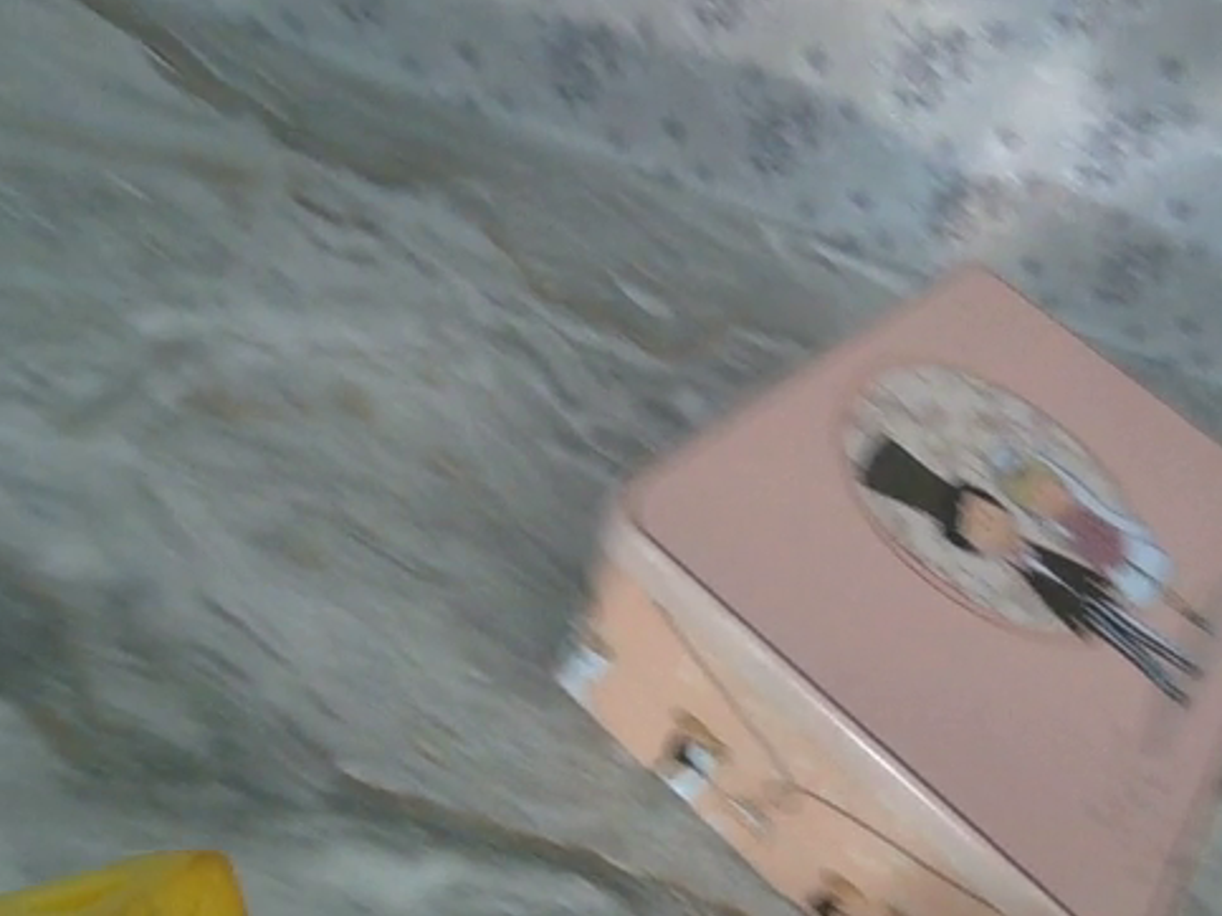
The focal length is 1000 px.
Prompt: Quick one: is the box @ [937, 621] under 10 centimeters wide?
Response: No

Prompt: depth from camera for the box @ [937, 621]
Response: 0.280 meters

